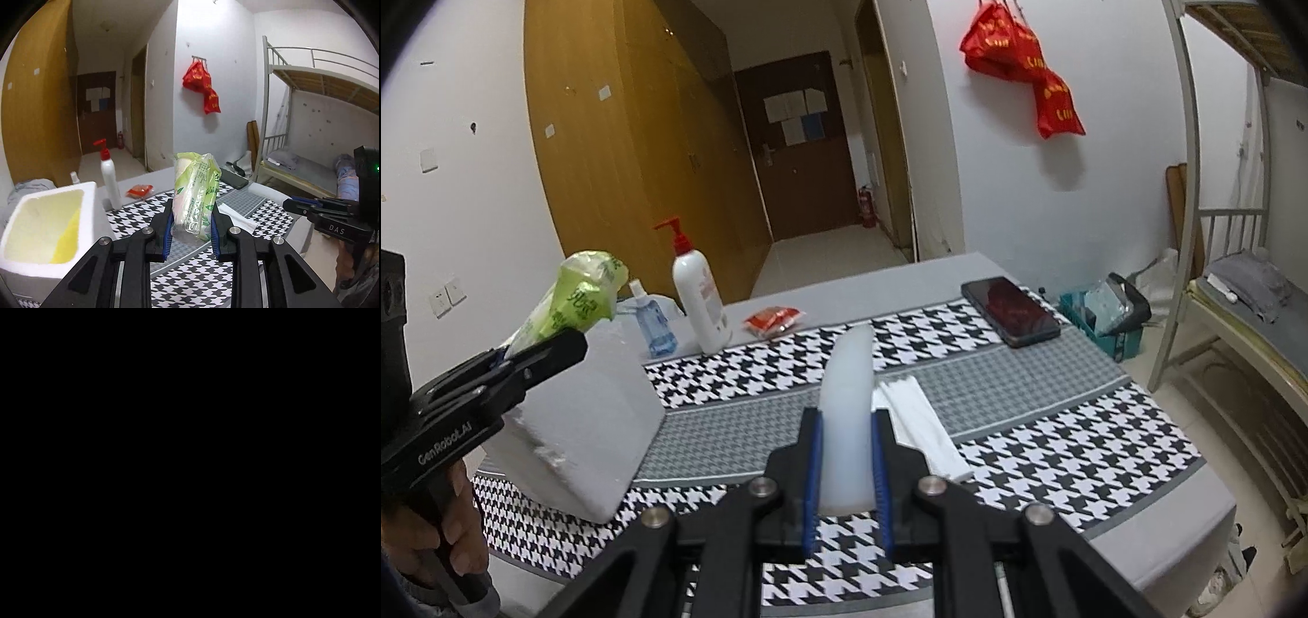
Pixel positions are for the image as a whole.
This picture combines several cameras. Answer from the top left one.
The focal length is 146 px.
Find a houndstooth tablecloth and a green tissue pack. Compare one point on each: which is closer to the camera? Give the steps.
Houndstooth tablecloth: pixel (132, 216), depth ≈ 35.5 cm
Green tissue pack: pixel (195, 197), depth ≈ 10.0 cm
Compare the depths: 10.0 < 35.5
Closer to the camera: green tissue pack
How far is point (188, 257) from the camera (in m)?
0.252
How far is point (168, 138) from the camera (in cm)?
155.8
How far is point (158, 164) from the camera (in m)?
1.915
